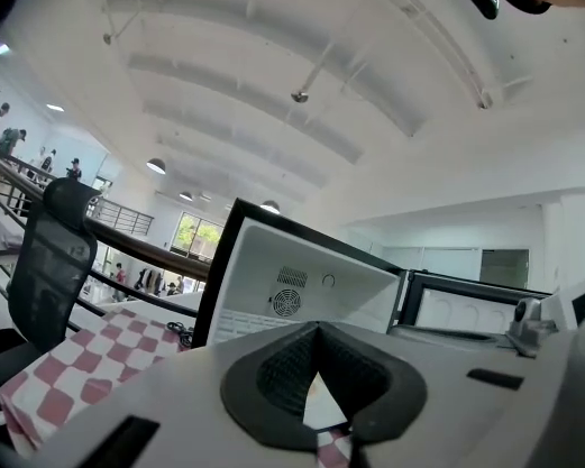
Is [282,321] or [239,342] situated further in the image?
[282,321]

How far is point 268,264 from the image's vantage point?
18.28 inches

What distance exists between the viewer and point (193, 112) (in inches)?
126.33

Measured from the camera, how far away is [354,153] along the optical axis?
3.19 metres

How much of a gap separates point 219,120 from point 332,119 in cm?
246.3

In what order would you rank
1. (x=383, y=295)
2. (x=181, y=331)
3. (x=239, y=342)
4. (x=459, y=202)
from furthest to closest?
(x=459, y=202)
(x=181, y=331)
(x=383, y=295)
(x=239, y=342)

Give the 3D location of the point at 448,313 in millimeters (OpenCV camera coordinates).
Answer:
(323, 168, 246)

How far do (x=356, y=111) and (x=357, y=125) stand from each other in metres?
0.28

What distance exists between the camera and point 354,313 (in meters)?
0.44

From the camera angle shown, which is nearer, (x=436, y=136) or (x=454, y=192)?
(x=454, y=192)

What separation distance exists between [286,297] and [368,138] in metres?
3.33

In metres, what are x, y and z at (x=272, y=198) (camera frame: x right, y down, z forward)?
(-0.645, -1.132, 5.337)

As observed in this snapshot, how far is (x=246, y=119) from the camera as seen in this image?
321.1cm

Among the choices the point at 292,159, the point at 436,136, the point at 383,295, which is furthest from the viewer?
the point at 292,159

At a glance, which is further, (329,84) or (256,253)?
(329,84)

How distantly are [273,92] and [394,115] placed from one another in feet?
6.88

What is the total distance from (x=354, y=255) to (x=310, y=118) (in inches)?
132.26

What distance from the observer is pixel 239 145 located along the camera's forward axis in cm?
388.3

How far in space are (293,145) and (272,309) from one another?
12.437 ft

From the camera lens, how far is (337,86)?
2.05 meters

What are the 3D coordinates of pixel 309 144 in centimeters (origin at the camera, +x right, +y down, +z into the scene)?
(32.2, -193.3, 341.2)

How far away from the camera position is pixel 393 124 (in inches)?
85.77

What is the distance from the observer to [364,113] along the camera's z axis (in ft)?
7.58
